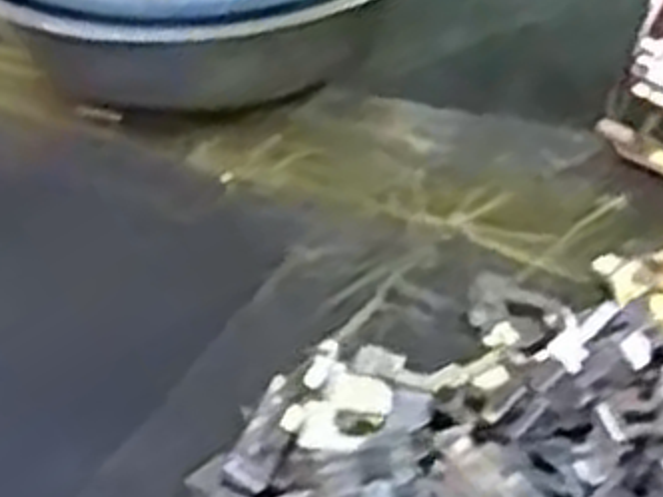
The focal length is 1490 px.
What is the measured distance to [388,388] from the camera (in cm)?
47.8

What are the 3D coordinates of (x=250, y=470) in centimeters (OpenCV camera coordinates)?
(-2.4, 6.8, 46.4)

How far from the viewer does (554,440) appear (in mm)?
461

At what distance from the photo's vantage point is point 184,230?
0.58m

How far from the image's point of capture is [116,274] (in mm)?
564

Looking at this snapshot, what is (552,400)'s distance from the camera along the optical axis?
459mm

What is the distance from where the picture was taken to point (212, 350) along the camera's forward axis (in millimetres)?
528

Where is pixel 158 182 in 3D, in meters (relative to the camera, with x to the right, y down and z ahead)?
(-0.068, -0.027, 0.610)

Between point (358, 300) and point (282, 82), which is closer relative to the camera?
point (358, 300)

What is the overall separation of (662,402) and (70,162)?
288 millimetres

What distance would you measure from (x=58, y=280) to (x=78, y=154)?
0.277ft

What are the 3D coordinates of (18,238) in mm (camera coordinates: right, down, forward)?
(-118, -4, 589)

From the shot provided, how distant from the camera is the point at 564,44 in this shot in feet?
2.28

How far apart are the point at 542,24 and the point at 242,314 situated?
23.8 centimetres

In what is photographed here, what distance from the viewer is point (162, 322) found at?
1.773 ft

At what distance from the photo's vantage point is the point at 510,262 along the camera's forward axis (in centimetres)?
55.6

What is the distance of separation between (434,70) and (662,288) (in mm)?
179

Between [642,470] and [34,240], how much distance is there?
26.8 cm

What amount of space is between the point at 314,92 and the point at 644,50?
0.482 feet
